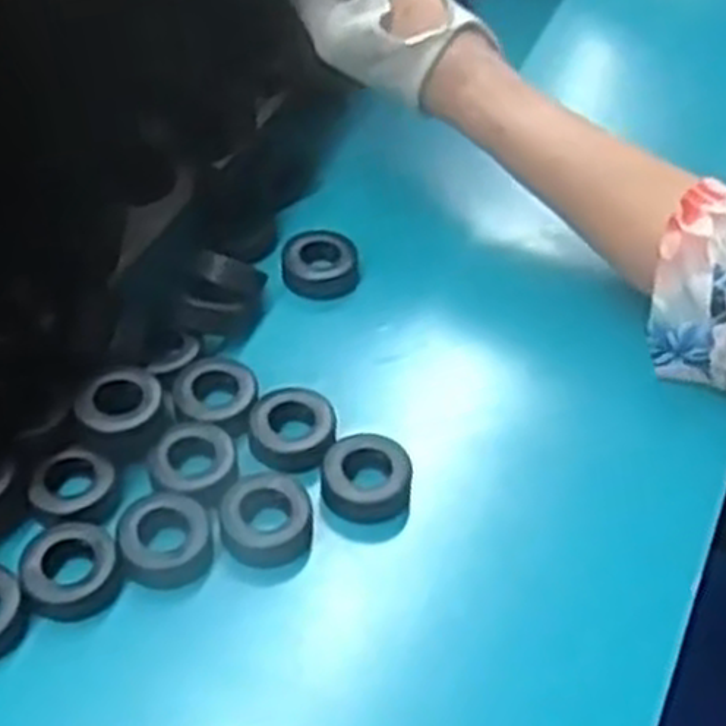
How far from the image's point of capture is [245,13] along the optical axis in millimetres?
645

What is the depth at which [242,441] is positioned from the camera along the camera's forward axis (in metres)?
0.50

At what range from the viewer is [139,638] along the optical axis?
1.524 feet

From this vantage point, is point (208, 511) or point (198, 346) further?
point (198, 346)

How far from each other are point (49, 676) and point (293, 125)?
1.154 feet

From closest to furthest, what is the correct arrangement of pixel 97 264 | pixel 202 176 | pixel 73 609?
1. pixel 73 609
2. pixel 97 264
3. pixel 202 176

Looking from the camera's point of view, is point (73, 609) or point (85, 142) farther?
point (85, 142)

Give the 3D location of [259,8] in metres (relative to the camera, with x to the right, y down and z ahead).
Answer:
(-0.059, -0.202, 0.651)

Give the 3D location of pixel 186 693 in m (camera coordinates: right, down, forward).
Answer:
(-0.077, 0.143, 0.497)

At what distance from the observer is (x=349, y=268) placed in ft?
1.89

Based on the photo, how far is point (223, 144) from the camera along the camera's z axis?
2.083 ft

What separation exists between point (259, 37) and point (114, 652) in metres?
0.36

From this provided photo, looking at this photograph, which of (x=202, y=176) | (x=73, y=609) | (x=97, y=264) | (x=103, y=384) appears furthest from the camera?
(x=202, y=176)

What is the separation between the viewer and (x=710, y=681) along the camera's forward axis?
688 millimetres

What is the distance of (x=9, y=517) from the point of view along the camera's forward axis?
46.0 cm

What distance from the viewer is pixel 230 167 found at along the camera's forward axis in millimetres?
635

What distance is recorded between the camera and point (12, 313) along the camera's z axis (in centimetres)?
52.9

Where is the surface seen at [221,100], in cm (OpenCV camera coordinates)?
(-7.9, -14.7, 63.9)

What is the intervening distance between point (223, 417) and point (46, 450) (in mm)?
76

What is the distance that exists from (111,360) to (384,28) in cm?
21.0

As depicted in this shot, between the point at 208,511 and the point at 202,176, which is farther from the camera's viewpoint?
the point at 202,176

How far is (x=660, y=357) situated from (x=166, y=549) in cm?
23.9

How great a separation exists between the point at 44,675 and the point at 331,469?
141 millimetres
